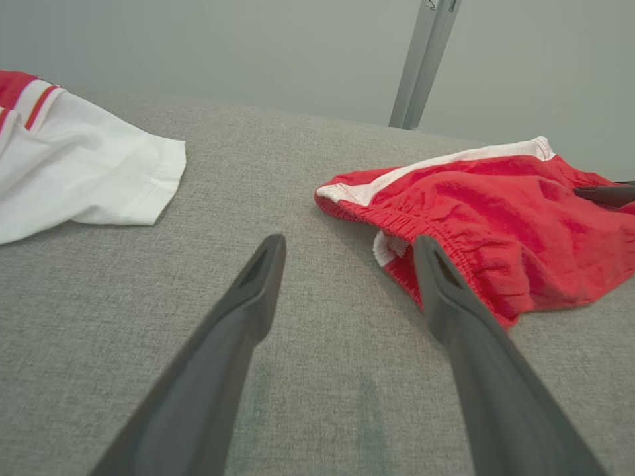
Length of the straight line joining the metal pole located at (423, 60) and the spot at pixel (208, 260)? Measure in cm. Format: JSON
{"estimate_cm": 55.4}
Report the point-to-point distance between the spot at pixel (155, 367) and the spot at pixel (382, 415). Measure in cm. Format: JSON
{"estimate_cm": 9.6}
Seen from the camera, which is farther off, the metal pole located at (423, 60) or the spot at pixel (155, 367)? Format: JSON
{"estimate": "metal pole located at (423, 60)"}
